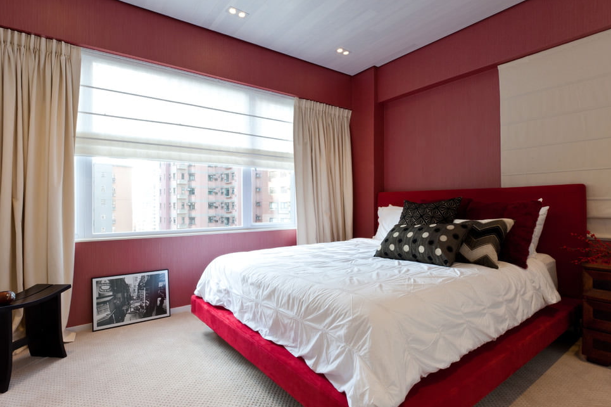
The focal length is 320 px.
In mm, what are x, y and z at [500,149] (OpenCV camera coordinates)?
(1805, -501, 3010)

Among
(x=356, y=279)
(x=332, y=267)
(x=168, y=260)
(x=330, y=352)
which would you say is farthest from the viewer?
(x=168, y=260)

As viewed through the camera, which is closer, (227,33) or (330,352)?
(330,352)

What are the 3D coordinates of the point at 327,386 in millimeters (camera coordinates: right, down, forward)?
(90, 761, 1352)

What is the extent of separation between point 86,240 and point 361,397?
258cm

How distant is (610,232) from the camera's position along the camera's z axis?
92.7 inches

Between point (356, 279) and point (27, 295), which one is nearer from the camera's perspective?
point (356, 279)

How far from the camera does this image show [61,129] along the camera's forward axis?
8.24 ft

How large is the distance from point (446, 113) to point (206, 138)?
254cm

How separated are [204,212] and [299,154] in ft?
4.18

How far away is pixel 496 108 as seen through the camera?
306 cm

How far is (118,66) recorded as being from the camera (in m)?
2.85

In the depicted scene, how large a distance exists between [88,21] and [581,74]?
391 centimetres

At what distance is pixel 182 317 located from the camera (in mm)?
3012

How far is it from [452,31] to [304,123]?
1778 millimetres

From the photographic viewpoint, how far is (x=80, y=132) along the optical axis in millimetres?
2671

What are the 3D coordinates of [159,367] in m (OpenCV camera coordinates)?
(-0.94, 1.06, 2.09)

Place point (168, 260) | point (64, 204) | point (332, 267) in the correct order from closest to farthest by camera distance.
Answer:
point (332, 267) → point (64, 204) → point (168, 260)

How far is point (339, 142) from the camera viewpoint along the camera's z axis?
417 cm

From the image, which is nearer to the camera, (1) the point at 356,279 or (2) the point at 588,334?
(1) the point at 356,279

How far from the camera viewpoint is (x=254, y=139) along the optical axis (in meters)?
3.62

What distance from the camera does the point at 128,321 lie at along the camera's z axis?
2817 mm

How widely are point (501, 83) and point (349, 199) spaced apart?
2.01 meters
